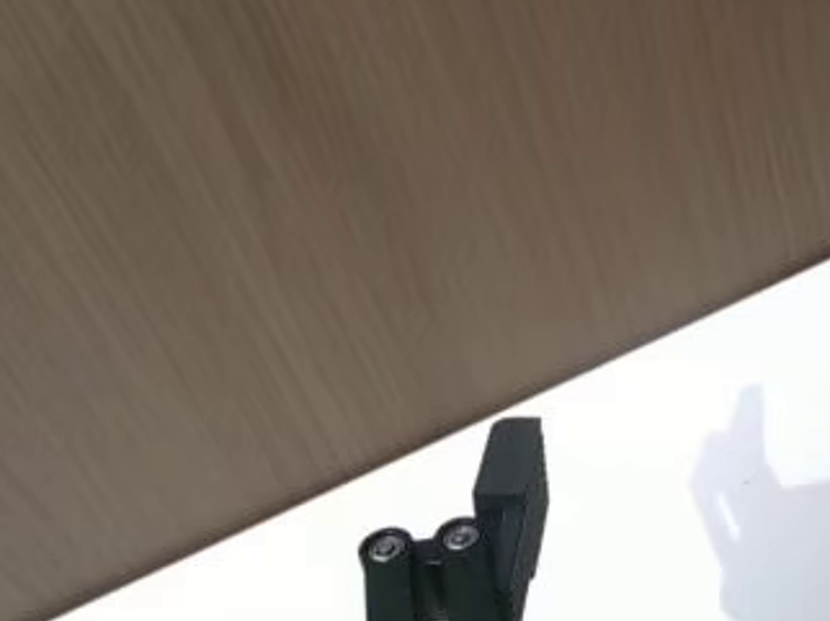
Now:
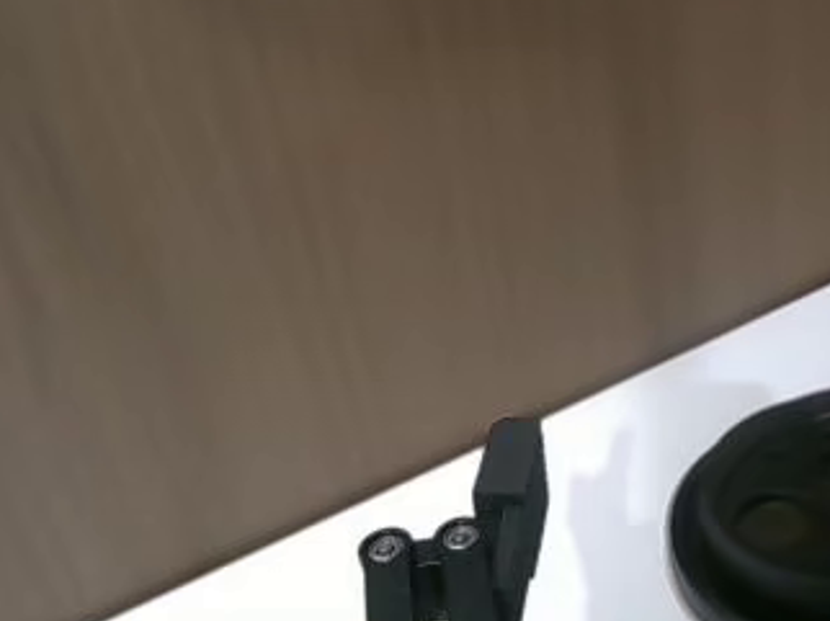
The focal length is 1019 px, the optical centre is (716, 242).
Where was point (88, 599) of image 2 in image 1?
[340, 457]
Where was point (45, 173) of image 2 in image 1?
[254, 37]
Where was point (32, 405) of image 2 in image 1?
[269, 270]
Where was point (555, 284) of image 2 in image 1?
[774, 143]
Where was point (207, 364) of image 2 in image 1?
[426, 229]
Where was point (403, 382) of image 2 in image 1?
[620, 248]
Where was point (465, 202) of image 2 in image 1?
[671, 53]
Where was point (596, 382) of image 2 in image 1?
[824, 250]
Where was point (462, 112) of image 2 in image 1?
out of view
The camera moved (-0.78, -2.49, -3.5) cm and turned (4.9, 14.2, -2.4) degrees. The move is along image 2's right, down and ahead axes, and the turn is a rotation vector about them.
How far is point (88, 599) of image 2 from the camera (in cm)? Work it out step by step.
Same point in image 1: (340, 457)
Lens distortion: too large to triangulate
Depth by eye ~ 36.3 cm
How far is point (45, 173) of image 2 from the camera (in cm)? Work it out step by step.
Same point in image 1: (254, 37)
Lens distortion: too large to triangulate
Depth by eye ~ 30.6 cm
